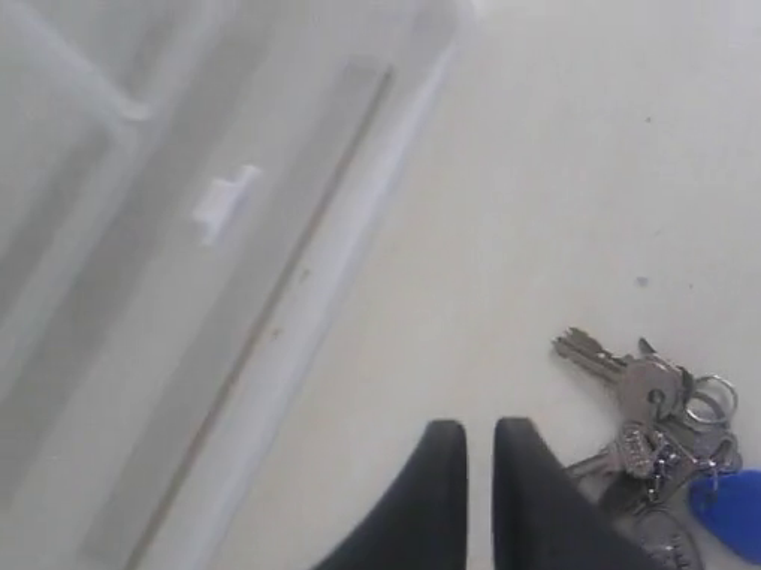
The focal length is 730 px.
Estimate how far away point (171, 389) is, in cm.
33.5
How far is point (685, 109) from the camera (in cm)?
32.4
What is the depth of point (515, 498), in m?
0.09
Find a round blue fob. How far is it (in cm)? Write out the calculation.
Location: (758, 515)
Opposite edges: (749, 470), (749, 561)
Span in the image = 561 − 470 = 91 px
Actual span ≈ 3.0 cm
Distance = focal length × actual span / span in the image = 730 × 3.0 / 91 = 24.1 cm
